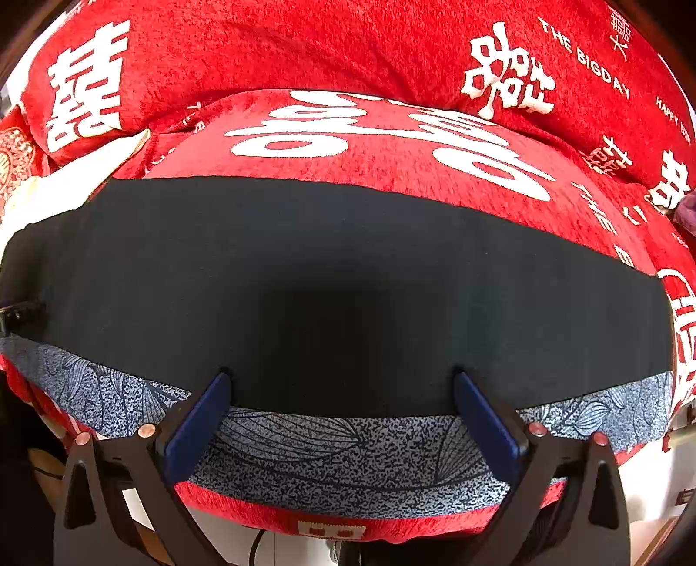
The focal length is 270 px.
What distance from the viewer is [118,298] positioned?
115 millimetres

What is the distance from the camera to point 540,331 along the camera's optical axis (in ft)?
0.354

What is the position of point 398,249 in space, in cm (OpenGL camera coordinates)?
(2.7, 2.3, -12.1)

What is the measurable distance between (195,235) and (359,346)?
10.0cm

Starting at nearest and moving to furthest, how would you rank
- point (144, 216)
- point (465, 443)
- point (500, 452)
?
point (500, 452)
point (465, 443)
point (144, 216)

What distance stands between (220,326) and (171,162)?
0.163 m

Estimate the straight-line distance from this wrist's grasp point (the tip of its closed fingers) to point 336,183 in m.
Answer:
0.099

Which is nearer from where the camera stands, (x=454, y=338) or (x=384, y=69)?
(x=454, y=338)

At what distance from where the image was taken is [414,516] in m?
0.083

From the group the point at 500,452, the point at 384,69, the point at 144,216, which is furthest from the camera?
the point at 384,69

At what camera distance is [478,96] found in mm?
220

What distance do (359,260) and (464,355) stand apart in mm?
63

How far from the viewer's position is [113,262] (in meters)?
0.122

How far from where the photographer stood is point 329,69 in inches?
8.64

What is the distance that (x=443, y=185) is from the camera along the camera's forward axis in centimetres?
13.9

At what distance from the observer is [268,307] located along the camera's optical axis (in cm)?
11.3

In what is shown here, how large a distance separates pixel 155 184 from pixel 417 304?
17.8cm

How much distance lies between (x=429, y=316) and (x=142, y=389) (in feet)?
0.460

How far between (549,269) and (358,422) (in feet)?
0.425

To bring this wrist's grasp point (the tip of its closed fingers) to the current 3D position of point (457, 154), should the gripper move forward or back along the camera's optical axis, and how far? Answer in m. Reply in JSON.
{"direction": "forward", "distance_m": 0.032}

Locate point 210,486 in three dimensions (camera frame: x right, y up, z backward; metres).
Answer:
(-0.057, -0.083, -0.088)

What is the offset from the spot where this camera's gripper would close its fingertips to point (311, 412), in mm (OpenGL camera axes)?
(-12, -9, 28)

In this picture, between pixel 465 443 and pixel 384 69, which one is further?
pixel 384 69

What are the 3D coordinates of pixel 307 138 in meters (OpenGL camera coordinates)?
(-0.023, 0.117, -0.171)

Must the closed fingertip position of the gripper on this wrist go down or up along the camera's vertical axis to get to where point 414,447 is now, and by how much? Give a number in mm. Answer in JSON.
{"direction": "down", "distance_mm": 24}

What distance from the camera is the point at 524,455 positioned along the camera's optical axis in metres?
0.056
